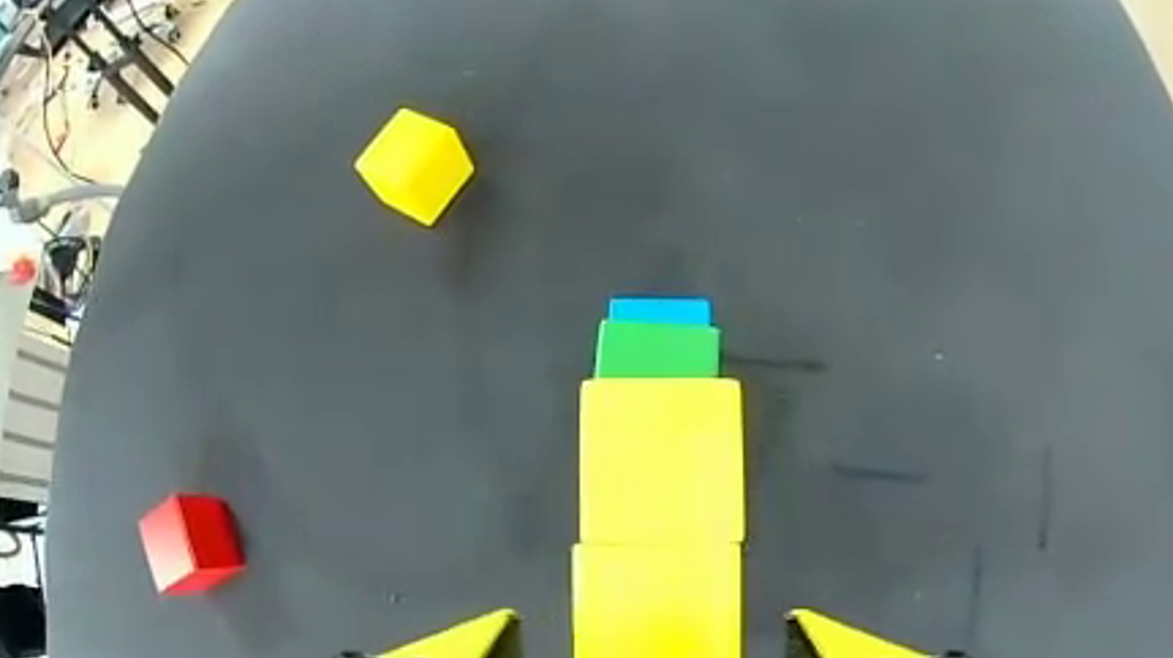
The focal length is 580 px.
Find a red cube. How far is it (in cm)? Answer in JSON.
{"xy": [186, 534], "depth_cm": 15.0}
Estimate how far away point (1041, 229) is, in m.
0.215
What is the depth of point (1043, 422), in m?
0.198
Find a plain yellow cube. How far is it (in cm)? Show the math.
Pixel: (651, 607)
Edges: (575, 625), (741, 625)
Size in pixels = 741 − 575 = 166 px
True size ≈ 3.0 cm
Distance from the camera = focal length × true size ÷ size in pixels = 580 × 3.0 ÷ 166 = 10.5 cm
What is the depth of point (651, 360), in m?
0.135
